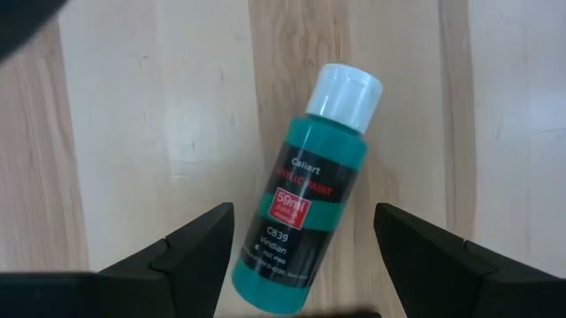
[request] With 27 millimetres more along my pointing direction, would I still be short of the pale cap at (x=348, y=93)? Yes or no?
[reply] no
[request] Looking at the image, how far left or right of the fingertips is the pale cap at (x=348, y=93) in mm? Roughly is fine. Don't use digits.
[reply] fourteen millimetres to the right
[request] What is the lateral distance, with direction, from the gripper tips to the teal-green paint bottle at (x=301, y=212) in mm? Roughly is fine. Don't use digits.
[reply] four millimetres to the left
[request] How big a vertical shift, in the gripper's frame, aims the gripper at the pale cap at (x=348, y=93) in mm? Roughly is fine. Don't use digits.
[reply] forty-three millimetres up
